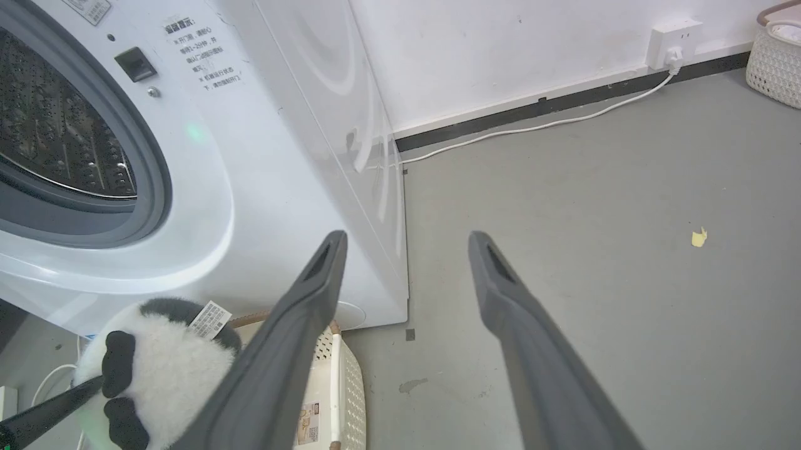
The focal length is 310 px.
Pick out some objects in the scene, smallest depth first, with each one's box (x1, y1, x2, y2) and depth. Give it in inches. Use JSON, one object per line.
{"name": "white washing machine", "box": [0, 0, 408, 335], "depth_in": 11.2}
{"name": "white wall socket", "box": [646, 19, 703, 70], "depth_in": 25.5}
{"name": "white power plug", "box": [665, 47, 685, 76], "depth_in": 26.6}

